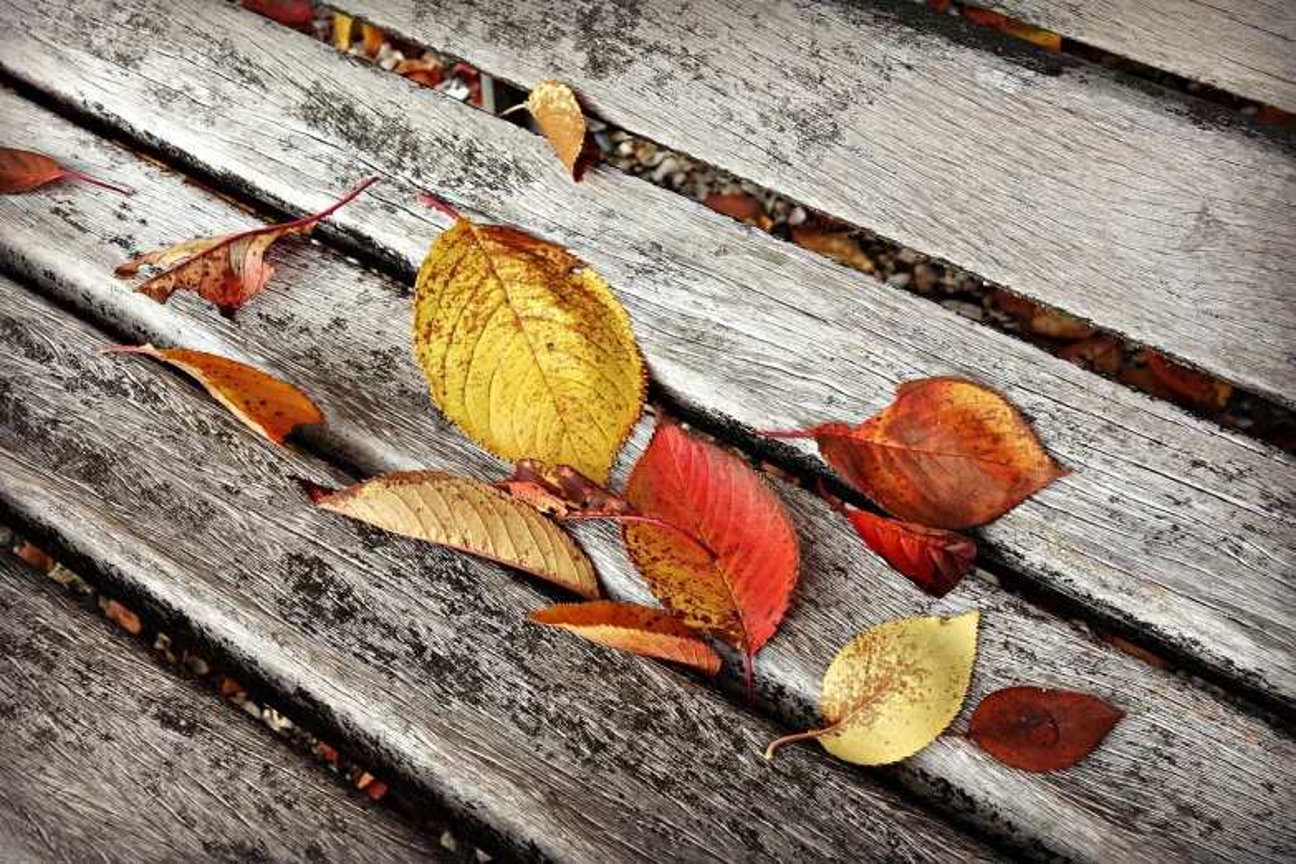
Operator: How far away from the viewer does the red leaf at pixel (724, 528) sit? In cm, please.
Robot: 35.0 cm or so.
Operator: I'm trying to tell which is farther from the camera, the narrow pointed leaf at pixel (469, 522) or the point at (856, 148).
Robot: That's the point at (856, 148).
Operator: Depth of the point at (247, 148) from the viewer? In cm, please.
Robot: I'd estimate 43.0 cm.
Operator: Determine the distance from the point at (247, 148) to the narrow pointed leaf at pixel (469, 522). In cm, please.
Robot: approx 17.6 cm
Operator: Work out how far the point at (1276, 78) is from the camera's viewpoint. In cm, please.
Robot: That's 40.6 cm.
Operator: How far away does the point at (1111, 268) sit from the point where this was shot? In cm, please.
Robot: Maybe 39.0 cm.
